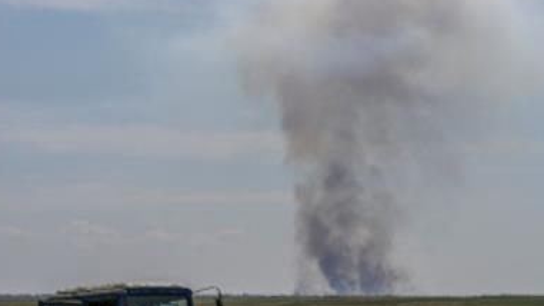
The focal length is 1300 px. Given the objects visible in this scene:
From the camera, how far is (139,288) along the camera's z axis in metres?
18.3

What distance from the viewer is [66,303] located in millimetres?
18741

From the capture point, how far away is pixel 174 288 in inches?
731

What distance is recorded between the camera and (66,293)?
19.1 m

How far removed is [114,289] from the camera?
18320mm

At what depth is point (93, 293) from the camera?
18.4 metres
